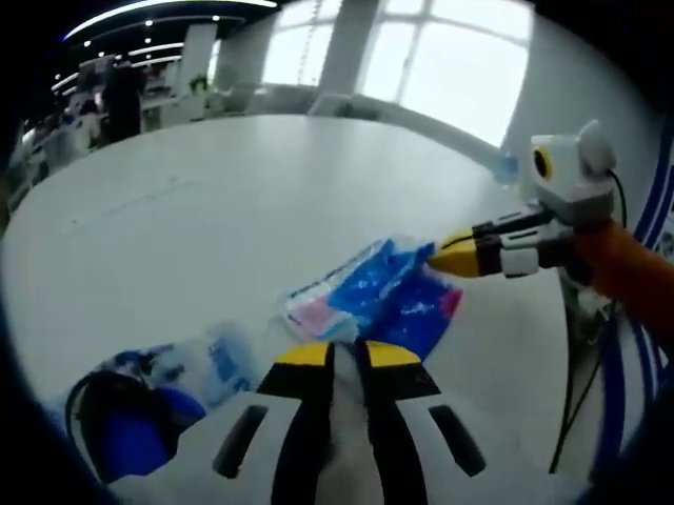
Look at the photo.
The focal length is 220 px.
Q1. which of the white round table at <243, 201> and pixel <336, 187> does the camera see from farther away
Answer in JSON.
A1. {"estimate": "pixel <336, 187>"}

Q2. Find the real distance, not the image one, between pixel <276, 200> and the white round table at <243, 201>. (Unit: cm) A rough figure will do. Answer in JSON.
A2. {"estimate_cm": 4}

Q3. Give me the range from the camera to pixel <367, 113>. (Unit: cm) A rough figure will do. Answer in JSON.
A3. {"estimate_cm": 222}

